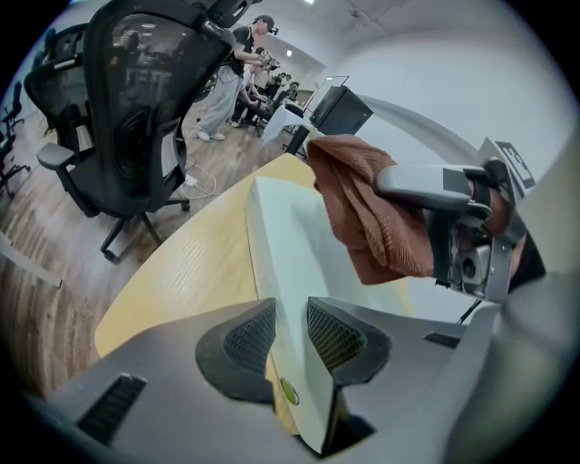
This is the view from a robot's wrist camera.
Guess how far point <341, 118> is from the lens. 1.025 m
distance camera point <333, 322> 0.075 m
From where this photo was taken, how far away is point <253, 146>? 1.864 m
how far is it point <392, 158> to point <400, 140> 0.209 m
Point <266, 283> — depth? 0.119 m
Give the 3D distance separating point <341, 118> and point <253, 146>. 1.363 m
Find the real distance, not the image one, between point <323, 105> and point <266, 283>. 1.656 m
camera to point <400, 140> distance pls 0.972 m
